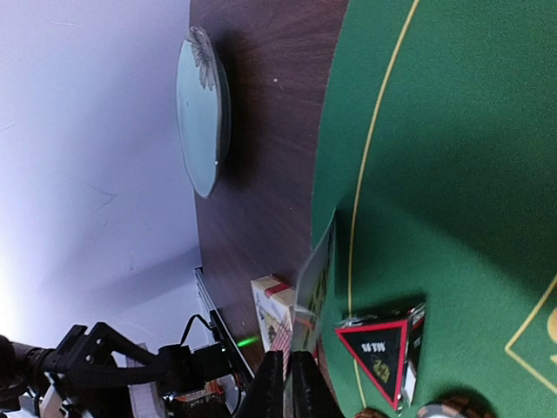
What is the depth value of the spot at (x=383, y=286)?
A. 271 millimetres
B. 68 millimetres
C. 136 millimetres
C.
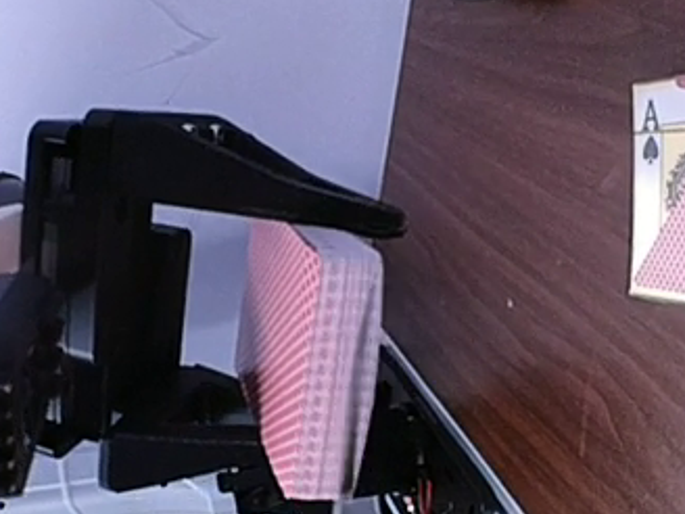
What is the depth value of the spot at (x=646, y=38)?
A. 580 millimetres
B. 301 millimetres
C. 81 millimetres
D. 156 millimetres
B.
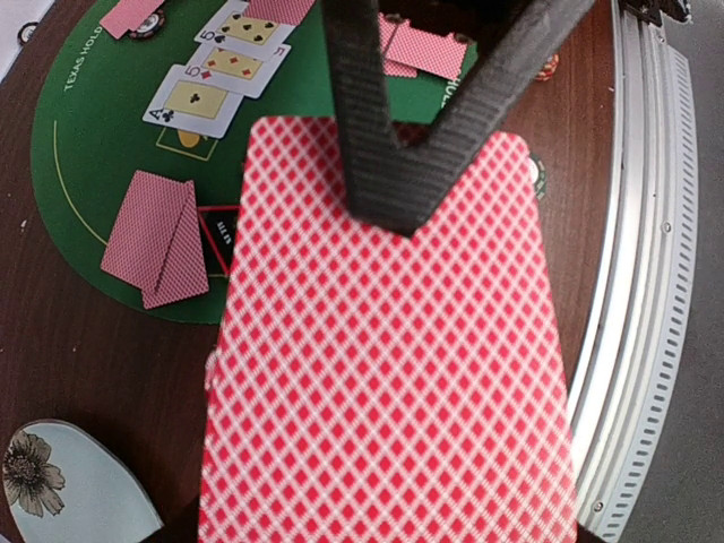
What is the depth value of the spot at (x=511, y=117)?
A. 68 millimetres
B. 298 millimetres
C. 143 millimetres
B.
